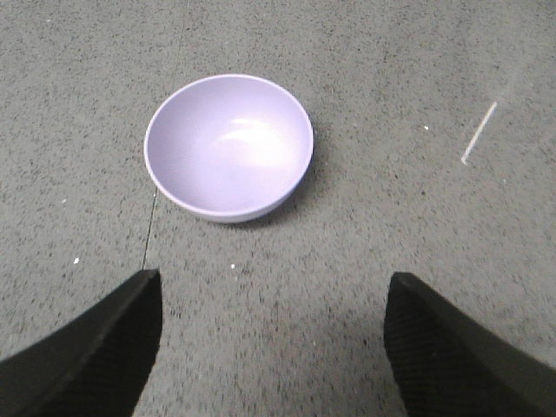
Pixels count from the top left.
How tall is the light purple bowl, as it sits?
5.8 centimetres.
